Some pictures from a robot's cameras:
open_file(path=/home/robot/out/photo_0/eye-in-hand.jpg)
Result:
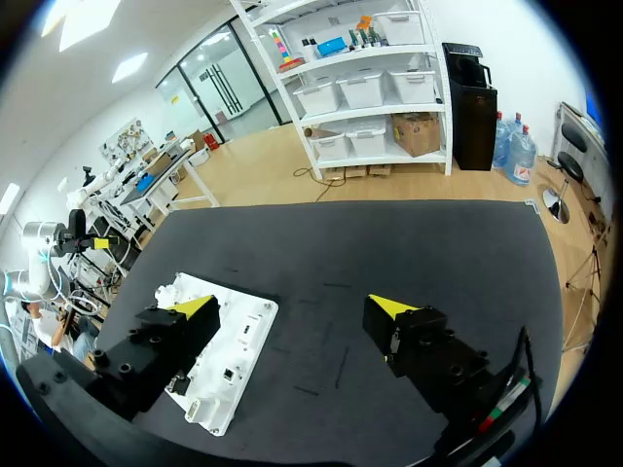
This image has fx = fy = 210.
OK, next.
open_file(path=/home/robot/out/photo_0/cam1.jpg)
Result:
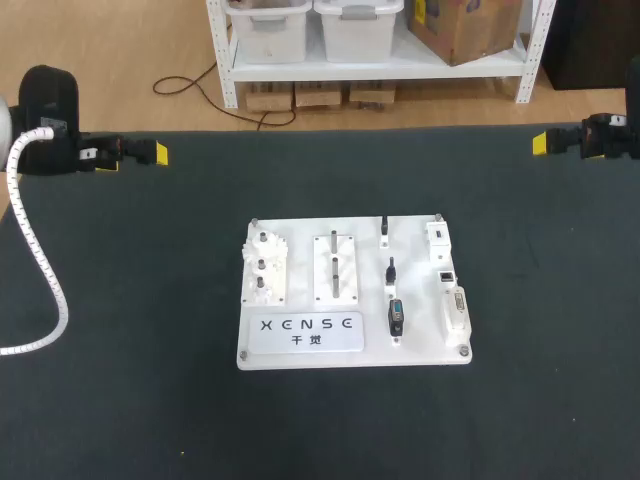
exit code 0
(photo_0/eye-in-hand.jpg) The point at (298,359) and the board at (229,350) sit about 12 centimeters from each other.
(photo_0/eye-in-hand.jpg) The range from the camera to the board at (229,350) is 27 centimeters.
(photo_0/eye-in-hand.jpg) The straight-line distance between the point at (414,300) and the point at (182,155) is 196 centimeters.
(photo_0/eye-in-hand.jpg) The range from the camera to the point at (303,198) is 164 centimeters.
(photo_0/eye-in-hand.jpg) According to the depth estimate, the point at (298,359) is 23 centimeters from the camera.
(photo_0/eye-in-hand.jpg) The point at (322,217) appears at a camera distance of 40 centimeters.
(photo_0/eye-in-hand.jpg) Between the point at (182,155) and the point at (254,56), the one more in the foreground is the point at (182,155).
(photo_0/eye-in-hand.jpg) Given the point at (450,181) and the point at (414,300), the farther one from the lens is the point at (450,181).
